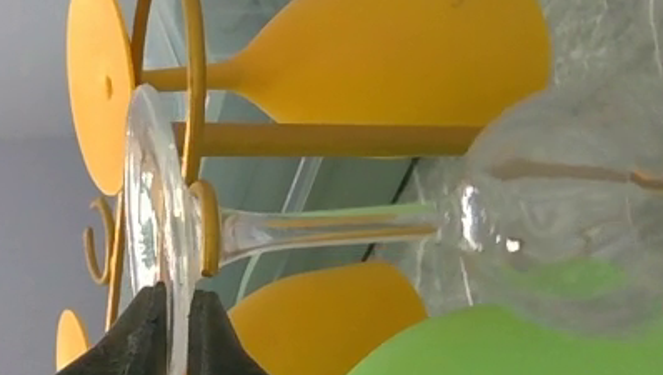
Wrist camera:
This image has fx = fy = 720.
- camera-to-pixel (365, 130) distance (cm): 23.5
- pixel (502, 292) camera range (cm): 19.1
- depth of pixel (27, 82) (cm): 85.0
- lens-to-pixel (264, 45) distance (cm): 26.5
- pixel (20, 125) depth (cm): 95.9
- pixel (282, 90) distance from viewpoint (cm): 26.0
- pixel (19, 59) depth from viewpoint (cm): 79.2
